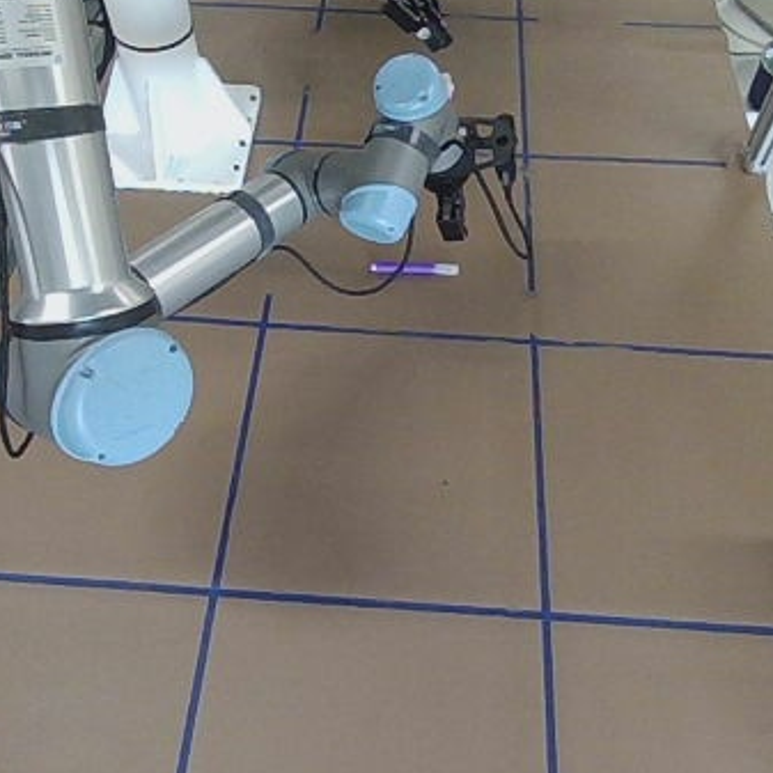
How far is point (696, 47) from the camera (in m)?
1.637
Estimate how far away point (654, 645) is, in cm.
98.4
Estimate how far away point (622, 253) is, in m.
1.339
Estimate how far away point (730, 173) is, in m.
1.440
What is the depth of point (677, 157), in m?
1.465
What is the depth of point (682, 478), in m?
1.115
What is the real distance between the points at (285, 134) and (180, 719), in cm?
97.3
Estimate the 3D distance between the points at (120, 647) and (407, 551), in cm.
35.6
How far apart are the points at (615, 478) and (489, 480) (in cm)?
16.5
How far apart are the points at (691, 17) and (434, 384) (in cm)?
103.9
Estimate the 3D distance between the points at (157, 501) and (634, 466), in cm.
62.6
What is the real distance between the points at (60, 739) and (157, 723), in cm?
10.5
